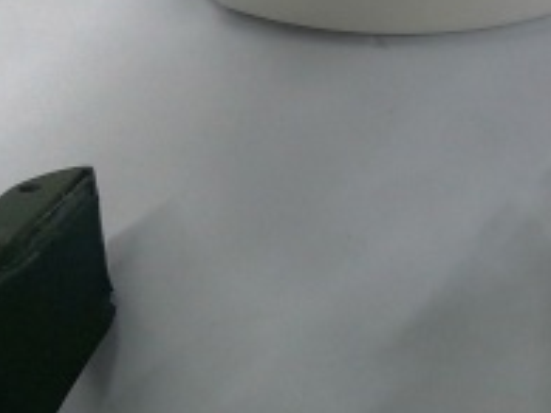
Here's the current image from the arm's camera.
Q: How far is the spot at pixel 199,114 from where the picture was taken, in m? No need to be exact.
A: 0.12 meters
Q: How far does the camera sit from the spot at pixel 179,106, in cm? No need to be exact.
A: 12 centimeters
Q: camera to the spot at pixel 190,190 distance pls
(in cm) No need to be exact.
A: 11 centimeters
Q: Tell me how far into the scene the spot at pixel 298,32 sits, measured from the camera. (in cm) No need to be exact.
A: 13 centimeters
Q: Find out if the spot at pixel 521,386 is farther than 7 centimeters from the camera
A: yes
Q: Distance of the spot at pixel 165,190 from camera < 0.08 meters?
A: no
